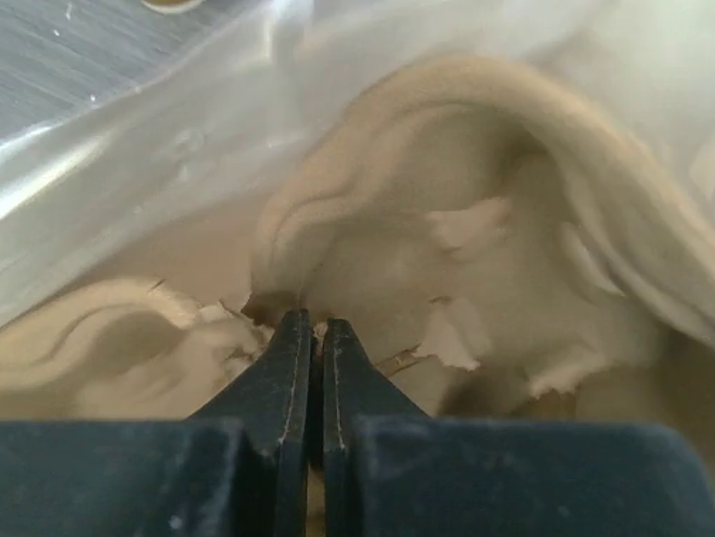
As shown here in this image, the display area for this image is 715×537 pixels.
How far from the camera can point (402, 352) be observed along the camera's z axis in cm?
16.6

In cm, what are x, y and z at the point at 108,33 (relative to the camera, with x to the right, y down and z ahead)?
(-16.9, -16.0, 36.5)

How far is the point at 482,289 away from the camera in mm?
168

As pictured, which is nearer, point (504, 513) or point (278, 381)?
point (504, 513)

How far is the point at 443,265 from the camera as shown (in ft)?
0.55

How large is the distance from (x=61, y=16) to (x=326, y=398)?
1.283 feet

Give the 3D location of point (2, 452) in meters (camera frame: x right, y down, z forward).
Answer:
(-0.022, 0.011, 0.032)

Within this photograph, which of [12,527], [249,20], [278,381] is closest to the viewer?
[12,527]

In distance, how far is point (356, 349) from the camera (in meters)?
0.12

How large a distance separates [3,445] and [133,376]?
0.438ft

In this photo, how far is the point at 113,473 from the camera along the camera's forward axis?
0.104 ft

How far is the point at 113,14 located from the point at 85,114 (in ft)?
0.26

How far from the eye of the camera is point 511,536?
0.03 m

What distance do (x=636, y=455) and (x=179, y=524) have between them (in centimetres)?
2.7

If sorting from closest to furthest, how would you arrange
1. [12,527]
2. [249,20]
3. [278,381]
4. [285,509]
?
1. [12,527]
2. [285,509]
3. [278,381]
4. [249,20]

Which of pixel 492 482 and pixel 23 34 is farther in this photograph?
pixel 23 34

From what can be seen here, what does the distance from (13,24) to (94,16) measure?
0.06 metres

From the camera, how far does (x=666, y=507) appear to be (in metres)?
0.03

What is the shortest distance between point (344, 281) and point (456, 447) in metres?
0.13

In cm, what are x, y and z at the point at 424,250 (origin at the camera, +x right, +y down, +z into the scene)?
(2.0, -0.6, 16.6)

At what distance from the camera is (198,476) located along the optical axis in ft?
0.11

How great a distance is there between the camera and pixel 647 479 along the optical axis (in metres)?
0.03

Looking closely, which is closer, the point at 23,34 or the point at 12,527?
the point at 12,527
